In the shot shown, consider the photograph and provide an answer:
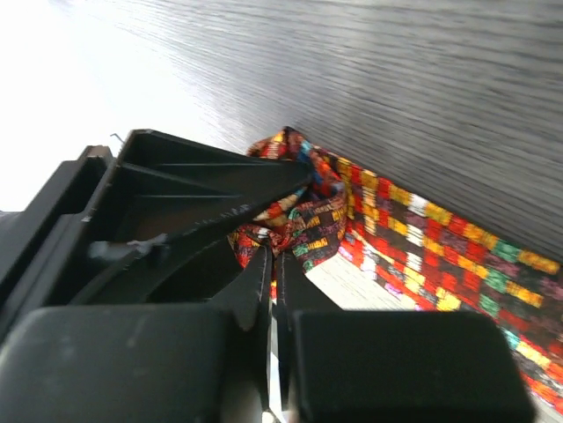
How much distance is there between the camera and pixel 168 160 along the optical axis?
152 millimetres

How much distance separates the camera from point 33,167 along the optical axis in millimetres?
671

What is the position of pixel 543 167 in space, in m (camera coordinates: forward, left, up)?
(0.084, -0.065, 0.011)

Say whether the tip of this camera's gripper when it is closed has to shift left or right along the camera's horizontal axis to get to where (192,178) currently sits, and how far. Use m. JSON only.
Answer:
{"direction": "left", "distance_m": 0.035}

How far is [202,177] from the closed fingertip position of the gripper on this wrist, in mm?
45

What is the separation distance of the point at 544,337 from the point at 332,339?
0.104 meters

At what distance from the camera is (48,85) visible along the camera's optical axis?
614mm

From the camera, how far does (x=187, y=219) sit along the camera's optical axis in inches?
5.01

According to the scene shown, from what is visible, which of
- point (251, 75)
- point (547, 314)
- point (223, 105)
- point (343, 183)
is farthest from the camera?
point (223, 105)

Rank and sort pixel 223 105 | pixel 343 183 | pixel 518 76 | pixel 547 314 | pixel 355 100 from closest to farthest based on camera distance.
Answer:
1. pixel 518 76
2. pixel 547 314
3. pixel 355 100
4. pixel 343 183
5. pixel 223 105

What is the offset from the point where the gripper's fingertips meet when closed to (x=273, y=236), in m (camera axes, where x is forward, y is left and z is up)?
(-0.012, 0.001, 0.008)

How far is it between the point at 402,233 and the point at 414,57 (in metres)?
0.066

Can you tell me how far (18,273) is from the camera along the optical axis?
0.100m

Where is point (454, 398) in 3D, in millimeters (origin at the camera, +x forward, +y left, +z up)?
(29, -14, -16)

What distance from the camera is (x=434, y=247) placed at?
0.125m

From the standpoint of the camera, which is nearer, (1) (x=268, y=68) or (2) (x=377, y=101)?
(2) (x=377, y=101)

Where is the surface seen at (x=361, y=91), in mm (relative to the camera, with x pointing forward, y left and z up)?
(119, -27, 42)

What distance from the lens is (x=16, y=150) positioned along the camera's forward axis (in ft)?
2.088

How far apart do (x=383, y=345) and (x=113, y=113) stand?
62.7 cm

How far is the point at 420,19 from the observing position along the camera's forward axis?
0.091 m

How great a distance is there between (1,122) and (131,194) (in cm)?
65.5

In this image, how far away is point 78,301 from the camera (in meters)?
0.091

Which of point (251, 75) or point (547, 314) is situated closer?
point (547, 314)

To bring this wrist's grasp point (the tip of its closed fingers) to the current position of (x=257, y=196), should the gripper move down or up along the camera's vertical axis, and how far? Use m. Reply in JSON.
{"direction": "up", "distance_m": 0.024}

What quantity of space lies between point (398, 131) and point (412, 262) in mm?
55

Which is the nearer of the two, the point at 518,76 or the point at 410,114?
the point at 518,76

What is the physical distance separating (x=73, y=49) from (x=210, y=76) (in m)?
0.509
